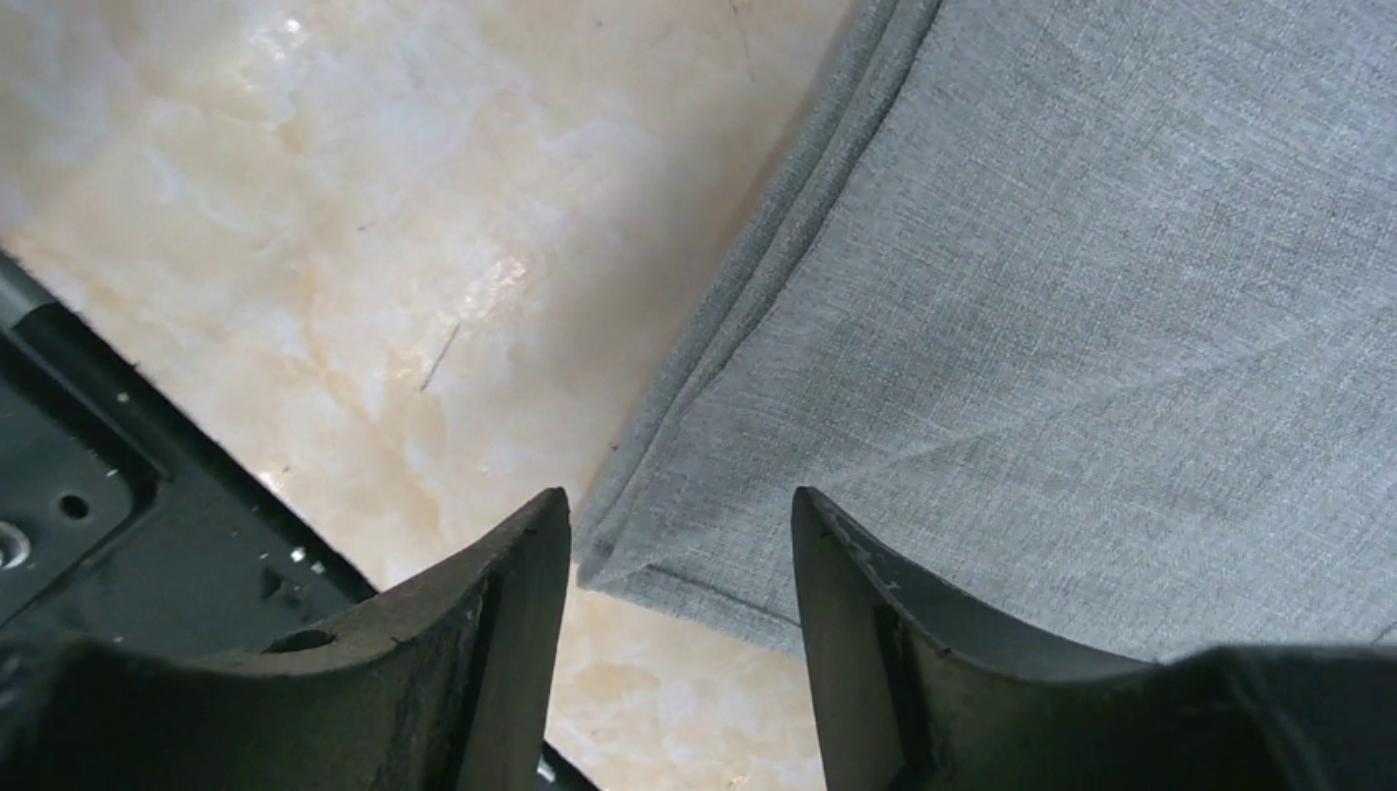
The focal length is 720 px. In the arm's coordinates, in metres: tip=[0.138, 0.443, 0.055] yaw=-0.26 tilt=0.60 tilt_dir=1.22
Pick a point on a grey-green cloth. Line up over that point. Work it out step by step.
Grey-green cloth: at (1040, 336)
Spot straight below the gripper: (673, 438)
Error right in the image ≈ 0.093 m
Error up in the image ≈ 0.027 m
Image right, in the arm's axes = (cos(yaw), sin(yaw)) = (cos(-0.26), sin(-0.26)) = (0.966, -0.257)
Image up, in the arm's axes = (-sin(yaw), cos(yaw)) = (0.257, 0.966)
Move = error right × image right + error up × image up = 0.093 × (0.966, -0.257) + 0.027 × (0.257, 0.966) = (0.097, 0.002) m
Target = tip + move = (0.138, 0.443) + (0.097, 0.002) = (0.235, 0.445) m
Distance to move = √(0.097² + 0.002²) = 0.097 m
Already lined up (within 0.02 m)? 0.097 ≥ 0.02, so no
